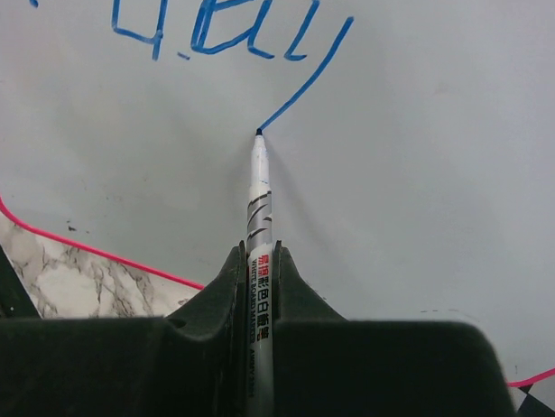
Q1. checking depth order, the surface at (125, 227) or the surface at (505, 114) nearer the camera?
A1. the surface at (505, 114)

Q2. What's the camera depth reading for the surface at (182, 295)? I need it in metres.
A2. 0.298 metres

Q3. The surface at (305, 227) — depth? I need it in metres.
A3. 0.200 metres

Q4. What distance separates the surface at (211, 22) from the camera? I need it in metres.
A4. 0.137 metres

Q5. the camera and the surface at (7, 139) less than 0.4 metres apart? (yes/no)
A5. yes

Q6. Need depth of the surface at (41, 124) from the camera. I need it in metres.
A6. 0.184 metres

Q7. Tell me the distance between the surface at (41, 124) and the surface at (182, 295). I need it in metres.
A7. 0.170 metres

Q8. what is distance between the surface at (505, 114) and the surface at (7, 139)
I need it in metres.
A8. 0.248 metres

